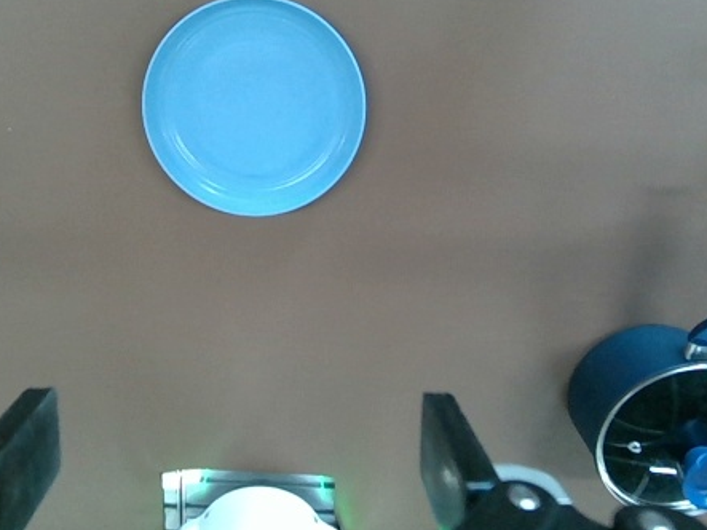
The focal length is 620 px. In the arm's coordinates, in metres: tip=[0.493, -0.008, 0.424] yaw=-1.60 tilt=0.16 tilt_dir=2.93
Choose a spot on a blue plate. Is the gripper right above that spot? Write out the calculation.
Blue plate: pixel (256, 107)
Spot straight below the gripper: (282, 123)
Offset right in the picture ≈ -0.024 m
Offset up in the picture ≈ 0.015 m
Picture right, in the arm's axes = (cos(yaw), sin(yaw)) = (cos(-1.60), sin(-1.60)) = (-0.029, -1.000)
Picture up, in the arm's axes = (-sin(yaw), cos(yaw)) = (1.000, -0.029)
Move = offset right × picture right + offset up × picture up = -0.024 × (-0.029, -1.000) + 0.015 × (1.000, -0.029) = (0.016, 0.024) m
Target = tip + move = (0.493, -0.008) + (0.016, 0.024) = (0.509, 0.016) m
Length of the move = √(0.016² + 0.024²) = 0.029 m
Lined up (within 0.02 m)? 0.029 ≥ 0.02, so no
